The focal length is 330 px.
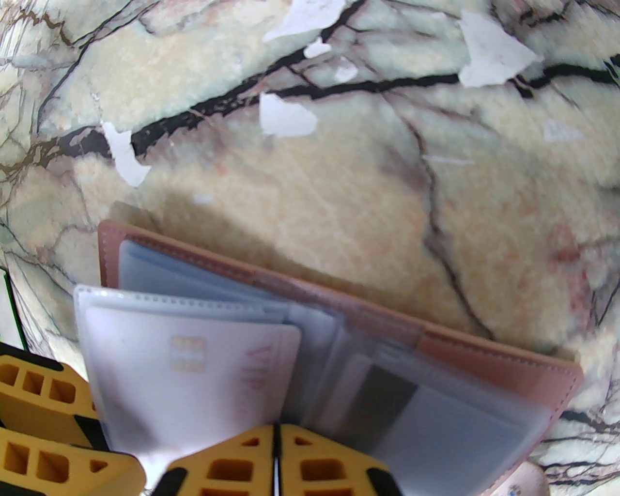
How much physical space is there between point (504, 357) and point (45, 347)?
0.231 meters

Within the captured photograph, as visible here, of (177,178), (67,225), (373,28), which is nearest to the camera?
(373,28)

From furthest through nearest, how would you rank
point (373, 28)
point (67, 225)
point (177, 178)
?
1. point (67, 225)
2. point (177, 178)
3. point (373, 28)

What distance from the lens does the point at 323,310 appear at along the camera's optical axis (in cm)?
7.6

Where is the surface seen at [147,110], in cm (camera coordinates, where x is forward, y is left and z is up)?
(8.9, 4.2, 4.4)

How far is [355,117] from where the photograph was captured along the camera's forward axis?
0.068 metres

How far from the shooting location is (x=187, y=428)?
0.277ft

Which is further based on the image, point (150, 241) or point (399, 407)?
point (150, 241)

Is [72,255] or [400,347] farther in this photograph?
[72,255]

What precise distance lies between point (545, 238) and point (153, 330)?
0.097 metres

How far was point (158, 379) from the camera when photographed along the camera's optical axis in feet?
0.251

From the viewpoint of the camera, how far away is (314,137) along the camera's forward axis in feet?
0.239

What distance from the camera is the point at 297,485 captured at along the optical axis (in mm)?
54

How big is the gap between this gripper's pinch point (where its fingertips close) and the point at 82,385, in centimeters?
7.2

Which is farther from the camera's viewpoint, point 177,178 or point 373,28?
point 177,178

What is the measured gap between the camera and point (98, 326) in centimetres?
6.9

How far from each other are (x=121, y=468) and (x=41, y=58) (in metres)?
0.186

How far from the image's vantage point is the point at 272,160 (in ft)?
0.255

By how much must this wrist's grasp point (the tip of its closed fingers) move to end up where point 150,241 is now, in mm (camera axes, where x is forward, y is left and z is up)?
(2, 41, 52)

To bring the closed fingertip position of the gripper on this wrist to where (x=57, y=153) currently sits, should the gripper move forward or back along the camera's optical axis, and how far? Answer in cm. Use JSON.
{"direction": "forward", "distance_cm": 2.2}

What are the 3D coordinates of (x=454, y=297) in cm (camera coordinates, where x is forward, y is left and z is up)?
(6.9, -4.1, -1.1)

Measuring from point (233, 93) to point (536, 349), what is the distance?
10.6 cm

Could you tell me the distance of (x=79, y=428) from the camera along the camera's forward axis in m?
0.078

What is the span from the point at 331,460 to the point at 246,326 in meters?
0.040

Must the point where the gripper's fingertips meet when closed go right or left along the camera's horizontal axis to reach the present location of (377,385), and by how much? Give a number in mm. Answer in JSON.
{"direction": "right", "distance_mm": 21}

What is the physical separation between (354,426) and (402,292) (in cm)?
3.9

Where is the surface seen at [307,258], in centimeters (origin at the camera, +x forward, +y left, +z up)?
(8.0, -0.7, -0.2)
